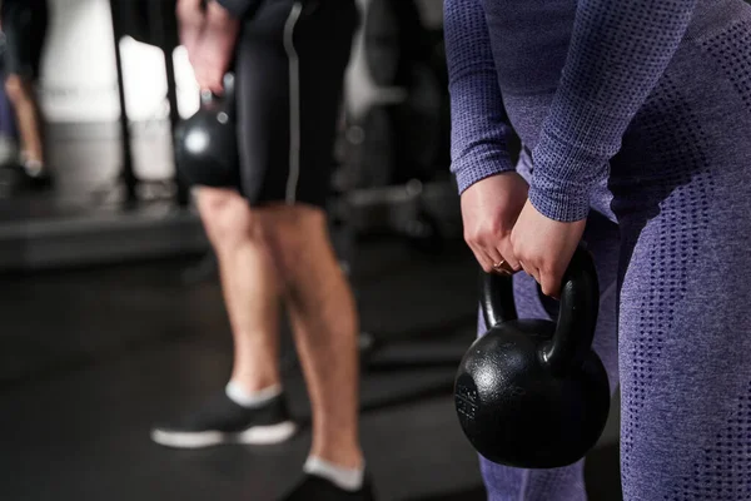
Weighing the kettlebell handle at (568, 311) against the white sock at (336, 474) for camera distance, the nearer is the kettlebell handle.
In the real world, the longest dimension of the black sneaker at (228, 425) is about 0.3 meters.
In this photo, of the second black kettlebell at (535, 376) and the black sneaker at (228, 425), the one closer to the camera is the second black kettlebell.
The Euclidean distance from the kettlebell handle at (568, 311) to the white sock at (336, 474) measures 1.0 meters.
